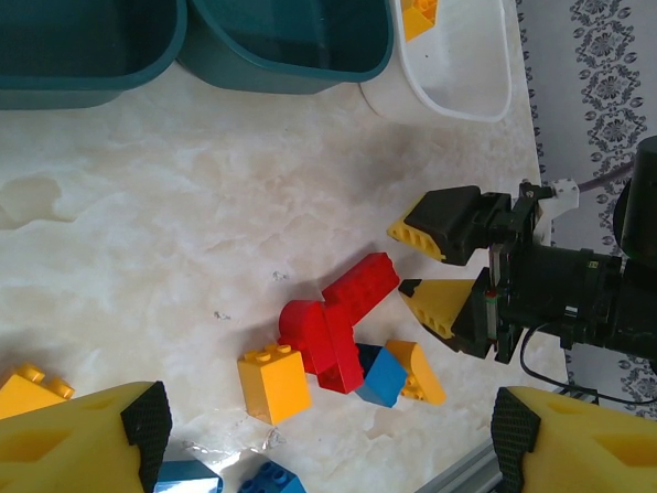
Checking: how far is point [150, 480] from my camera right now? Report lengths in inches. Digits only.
3.4

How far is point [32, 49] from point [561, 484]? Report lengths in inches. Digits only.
11.5

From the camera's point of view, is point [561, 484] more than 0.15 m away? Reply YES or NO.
NO

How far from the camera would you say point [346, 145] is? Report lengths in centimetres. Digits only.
37.1

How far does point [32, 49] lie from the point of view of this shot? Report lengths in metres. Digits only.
0.230

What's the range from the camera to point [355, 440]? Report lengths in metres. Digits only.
0.350

